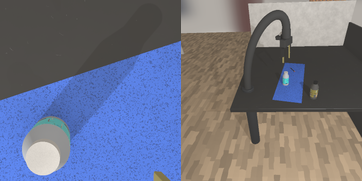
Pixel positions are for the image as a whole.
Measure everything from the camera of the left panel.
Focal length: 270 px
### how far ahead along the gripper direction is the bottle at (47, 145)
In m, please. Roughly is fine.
0.08 metres.

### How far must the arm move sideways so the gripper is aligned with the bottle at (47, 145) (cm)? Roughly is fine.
2 centimetres to the left, roughly.

